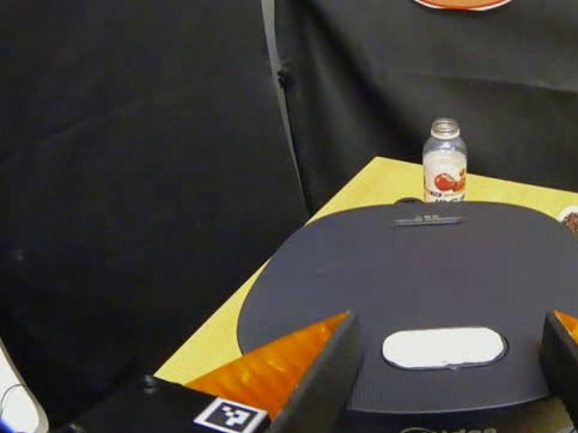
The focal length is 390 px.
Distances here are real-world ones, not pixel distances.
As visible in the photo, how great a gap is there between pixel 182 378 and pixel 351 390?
0.367 metres

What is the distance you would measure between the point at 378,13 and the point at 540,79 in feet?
1.195

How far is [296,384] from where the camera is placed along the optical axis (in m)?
0.108

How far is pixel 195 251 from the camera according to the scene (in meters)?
0.910

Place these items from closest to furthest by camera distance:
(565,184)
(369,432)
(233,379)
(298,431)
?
(298,431)
(233,379)
(369,432)
(565,184)

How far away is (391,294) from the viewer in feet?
0.571

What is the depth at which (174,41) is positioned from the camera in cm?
69.2

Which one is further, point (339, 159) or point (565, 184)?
point (339, 159)

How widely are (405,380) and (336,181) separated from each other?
0.896 meters

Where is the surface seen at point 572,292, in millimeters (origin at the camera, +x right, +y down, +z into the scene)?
(123, 45, 136)

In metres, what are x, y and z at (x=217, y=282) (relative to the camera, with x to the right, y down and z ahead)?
(-0.198, 0.191, 0.978)

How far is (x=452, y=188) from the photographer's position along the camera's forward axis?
50.5cm

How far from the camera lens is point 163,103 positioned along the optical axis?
73.8 cm

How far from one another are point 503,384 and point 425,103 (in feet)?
2.329

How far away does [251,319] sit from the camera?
7.29 inches

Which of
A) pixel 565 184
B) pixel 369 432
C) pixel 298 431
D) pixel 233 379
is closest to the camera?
pixel 298 431

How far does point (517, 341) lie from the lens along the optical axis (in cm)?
12.9

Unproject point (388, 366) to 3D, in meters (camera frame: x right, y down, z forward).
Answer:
(0.033, 0.069, 0.141)

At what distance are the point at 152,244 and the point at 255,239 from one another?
292 millimetres

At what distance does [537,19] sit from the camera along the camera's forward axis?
0.485 metres

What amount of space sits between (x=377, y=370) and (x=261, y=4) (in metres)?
0.873

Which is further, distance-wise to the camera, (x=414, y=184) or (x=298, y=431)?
(x=414, y=184)

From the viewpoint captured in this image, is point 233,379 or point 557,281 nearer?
point 233,379
